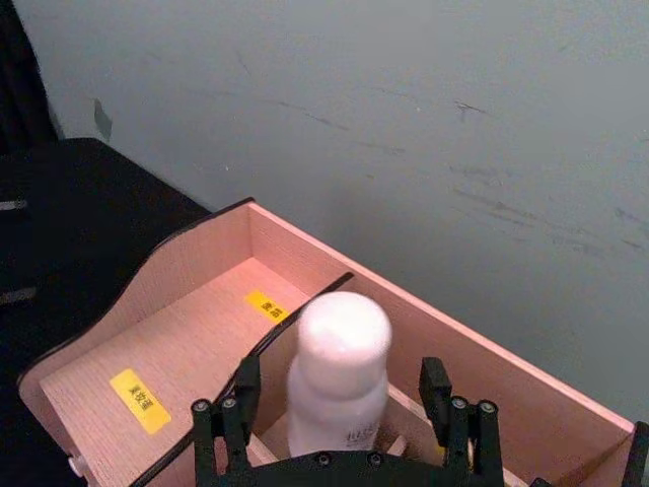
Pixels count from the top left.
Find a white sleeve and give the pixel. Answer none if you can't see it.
none

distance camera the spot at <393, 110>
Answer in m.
0.297

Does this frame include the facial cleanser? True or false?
true

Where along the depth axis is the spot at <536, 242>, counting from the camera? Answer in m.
0.271

